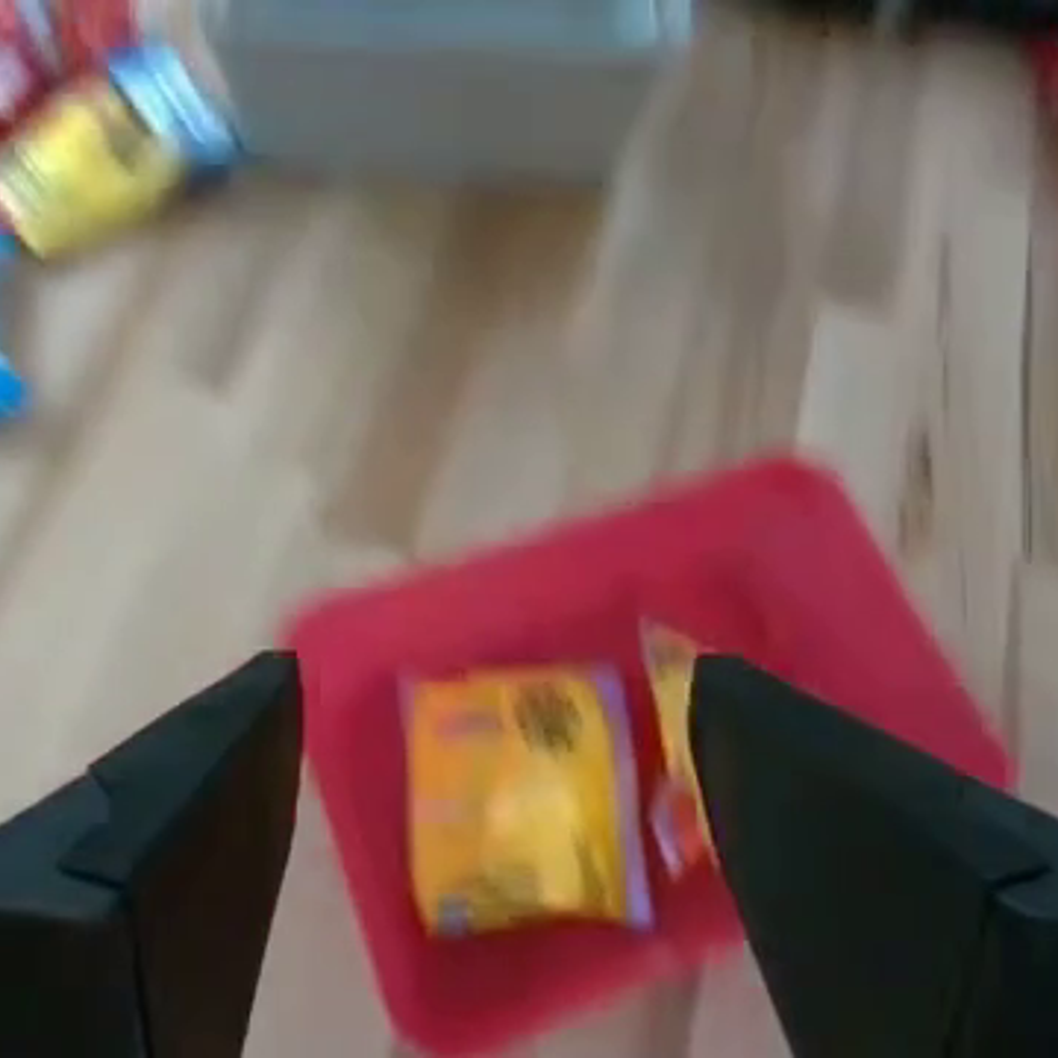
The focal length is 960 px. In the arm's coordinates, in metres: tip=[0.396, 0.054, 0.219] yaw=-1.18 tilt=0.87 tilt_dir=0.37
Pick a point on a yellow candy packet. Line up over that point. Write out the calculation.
Yellow candy packet: pixel (521, 759)
Spot straight below the gripper: (438, 937)
Error right in the image ≈ 0.028 m
Error up in the image ≈ 0.054 m
Image right, in the arm's axes = (cos(yaw), sin(yaw)) = (cos(-1.18), sin(-1.18)) = (0.381, -0.925)
Image up, in the arm's axes = (-sin(yaw), cos(yaw)) = (0.925, 0.381)
Move = error right × image right + error up × image up = 0.028 × (0.381, -0.925) + 0.054 × (0.925, 0.381) = (0.061, -0.005) m
Goal = tip + move = (0.396, 0.054) + (0.061, -0.005) = (0.457, 0.049) m
Distance to move = √(0.061² + (-0.005)²) = 0.061 m
Lined up before moving (within 0.02 m)? 0.061 ≥ 0.02, so no
